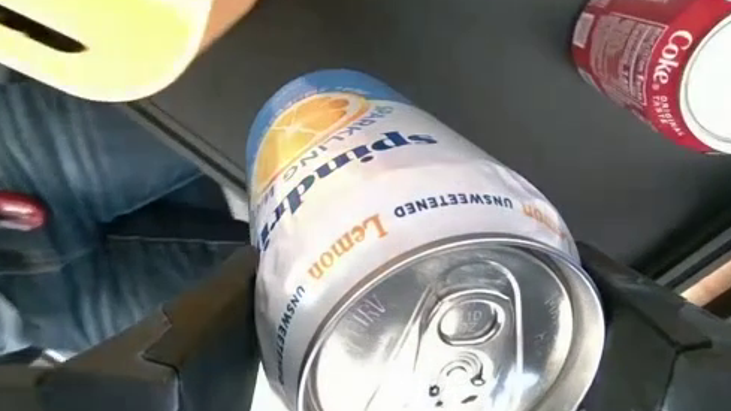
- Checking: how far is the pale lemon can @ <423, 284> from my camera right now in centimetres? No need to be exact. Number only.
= 8
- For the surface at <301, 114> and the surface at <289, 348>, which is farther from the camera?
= surface at <301, 114>
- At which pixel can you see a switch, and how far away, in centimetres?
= not in this picture
